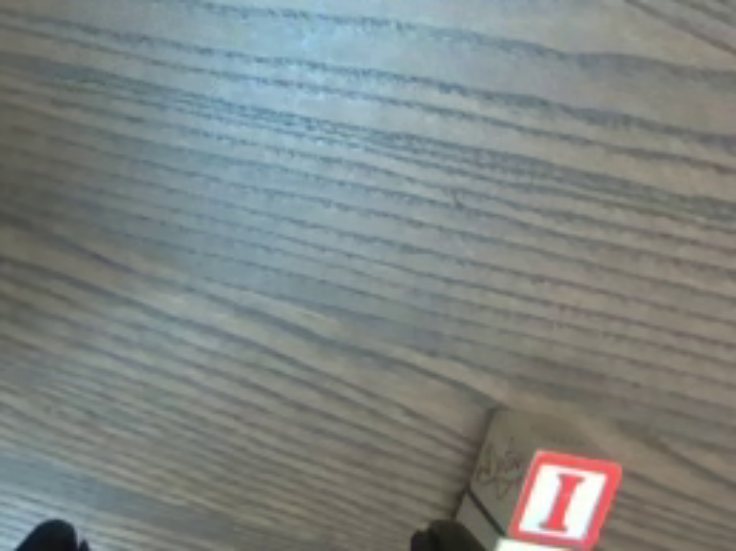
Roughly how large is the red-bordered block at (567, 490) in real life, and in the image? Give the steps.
Real size ≈ 2.9 cm
Endpoints: (550, 544), (579, 457)
Apparent size = √((579 - 550)² + (544 - 457)²) = 92 px
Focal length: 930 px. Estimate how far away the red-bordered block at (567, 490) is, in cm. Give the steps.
Depth = focal length × real size / apparent size = 930 × 2.9 / 92 = 29.3 cm
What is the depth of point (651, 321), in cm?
30.3
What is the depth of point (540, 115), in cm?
27.9
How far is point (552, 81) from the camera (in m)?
0.28
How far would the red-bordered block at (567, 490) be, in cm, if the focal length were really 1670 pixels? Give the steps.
Depth = focal length × real size / apparent size = 1670 × 2.9 / 92 = 52.6 cm
